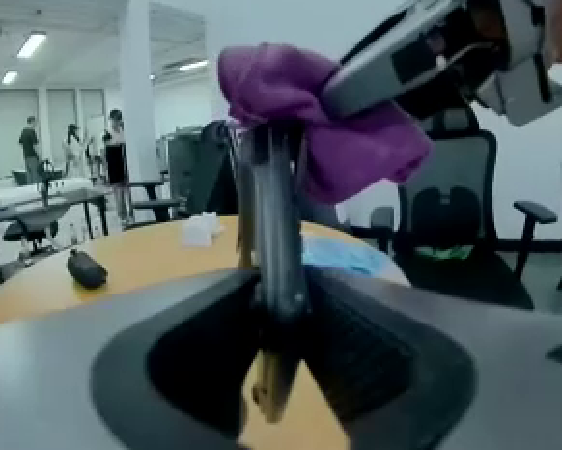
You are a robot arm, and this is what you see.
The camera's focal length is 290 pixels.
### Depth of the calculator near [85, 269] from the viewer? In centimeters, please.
About 65.6 cm.

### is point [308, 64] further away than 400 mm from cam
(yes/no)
No.

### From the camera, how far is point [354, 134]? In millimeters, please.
About 170 mm.

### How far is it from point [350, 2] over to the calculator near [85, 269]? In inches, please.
About 93.7 in.

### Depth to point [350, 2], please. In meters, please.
About 1.785 m.

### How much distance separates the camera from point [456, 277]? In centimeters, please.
About 110.8 cm.

